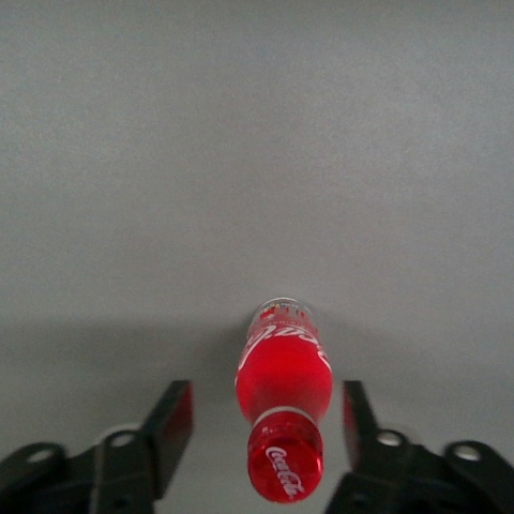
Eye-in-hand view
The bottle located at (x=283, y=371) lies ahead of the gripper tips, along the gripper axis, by 3.4 cm.
